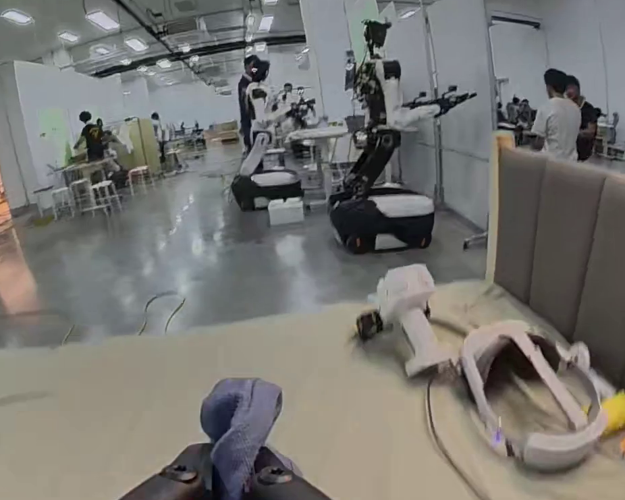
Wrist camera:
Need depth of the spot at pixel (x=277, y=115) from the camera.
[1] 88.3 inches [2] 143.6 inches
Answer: 2
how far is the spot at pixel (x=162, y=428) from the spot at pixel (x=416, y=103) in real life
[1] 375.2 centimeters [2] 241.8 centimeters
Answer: 2
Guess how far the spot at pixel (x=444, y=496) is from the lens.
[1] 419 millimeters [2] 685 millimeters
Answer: 1
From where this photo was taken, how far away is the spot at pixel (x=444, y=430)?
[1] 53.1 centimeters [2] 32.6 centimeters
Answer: 1
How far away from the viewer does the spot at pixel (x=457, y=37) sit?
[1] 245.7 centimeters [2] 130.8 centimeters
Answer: 1
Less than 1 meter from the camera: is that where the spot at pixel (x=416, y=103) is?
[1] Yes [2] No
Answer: 2
